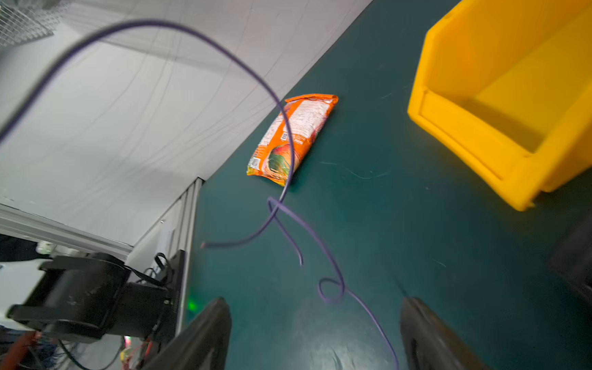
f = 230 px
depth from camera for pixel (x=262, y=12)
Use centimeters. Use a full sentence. The camera sees pixel (x=262, y=12) at a depth of 44.8 centimeters.
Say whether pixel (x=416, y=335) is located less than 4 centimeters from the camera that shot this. no
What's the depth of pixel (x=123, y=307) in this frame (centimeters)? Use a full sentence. From the lens, pixel (x=123, y=307) is about 32.4 centimeters away.
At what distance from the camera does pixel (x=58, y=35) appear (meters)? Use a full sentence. From where the picture was taken, pixel (x=58, y=35) is about 0.412 meters away.
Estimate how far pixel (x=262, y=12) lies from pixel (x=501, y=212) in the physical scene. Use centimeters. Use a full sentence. The straight-line distance between pixel (x=501, y=212) and pixel (x=262, y=12) is 49.2 centimeters.
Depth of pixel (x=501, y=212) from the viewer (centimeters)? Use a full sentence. Relative to the camera, pixel (x=501, y=212) sits at a depth of 15.4 centimeters.
